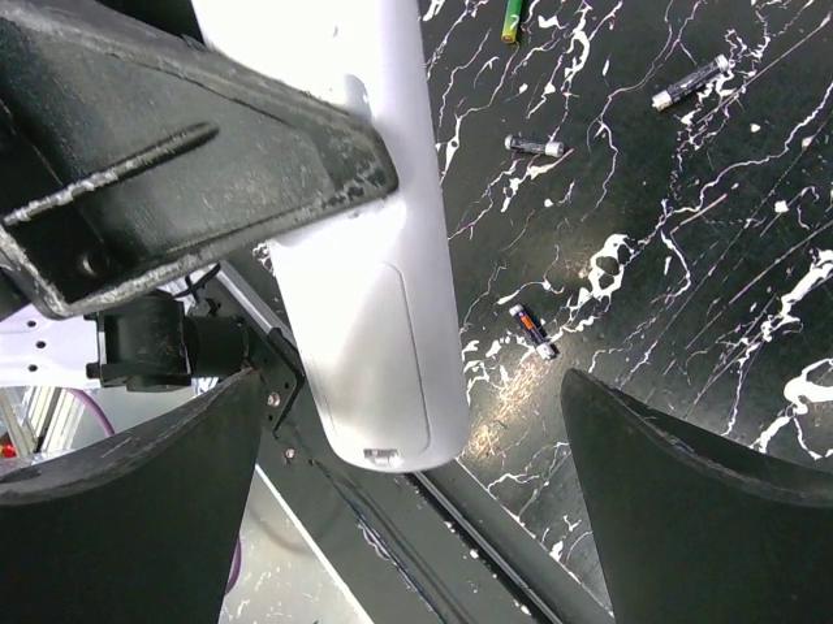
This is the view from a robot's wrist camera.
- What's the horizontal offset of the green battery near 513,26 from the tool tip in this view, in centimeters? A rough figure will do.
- 7 cm to the right.
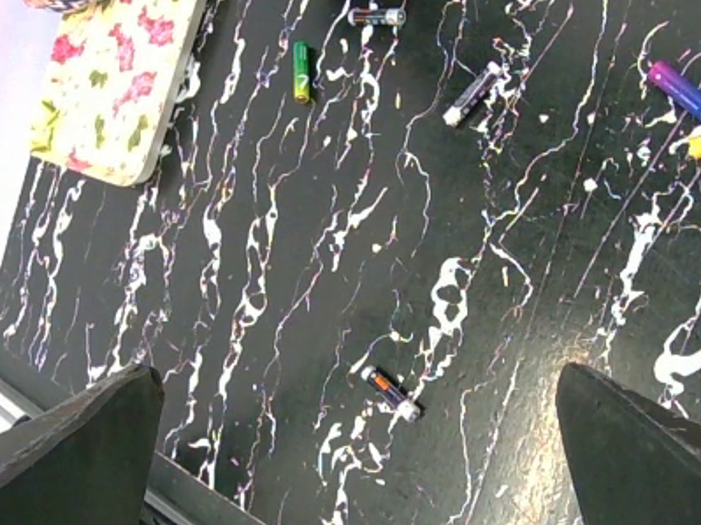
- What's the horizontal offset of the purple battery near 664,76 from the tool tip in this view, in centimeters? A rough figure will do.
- 15 cm to the right.
